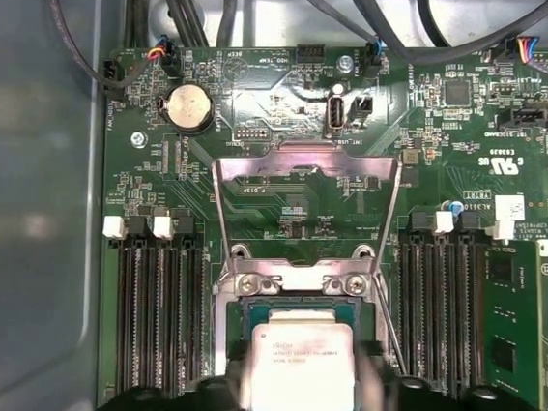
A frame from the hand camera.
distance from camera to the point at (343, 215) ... 6.7 inches.
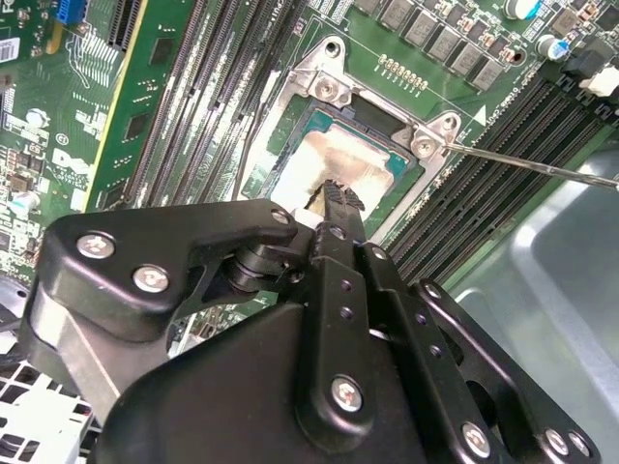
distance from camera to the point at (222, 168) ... 6.6 inches.
